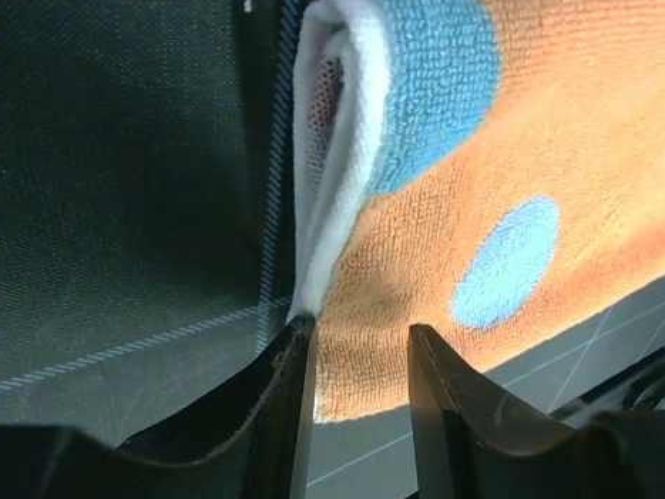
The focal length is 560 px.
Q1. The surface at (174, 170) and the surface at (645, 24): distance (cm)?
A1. 10.2 cm

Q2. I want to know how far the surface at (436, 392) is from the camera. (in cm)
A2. 9.3 cm

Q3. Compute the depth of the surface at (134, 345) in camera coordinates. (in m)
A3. 0.131 m

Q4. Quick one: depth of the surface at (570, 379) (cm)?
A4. 33.6 cm

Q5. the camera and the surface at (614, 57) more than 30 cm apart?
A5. No

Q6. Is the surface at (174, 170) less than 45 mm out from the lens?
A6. No

